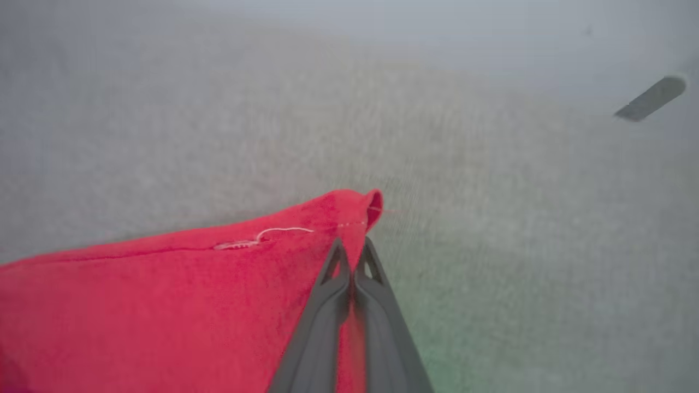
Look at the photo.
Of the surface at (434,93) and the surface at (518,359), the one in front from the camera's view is the surface at (518,359).
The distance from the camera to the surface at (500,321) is 0.141 metres.
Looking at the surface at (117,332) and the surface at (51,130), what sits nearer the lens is the surface at (117,332).
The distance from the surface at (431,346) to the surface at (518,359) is 0.046 metres.
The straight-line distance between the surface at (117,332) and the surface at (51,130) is 0.149 metres.
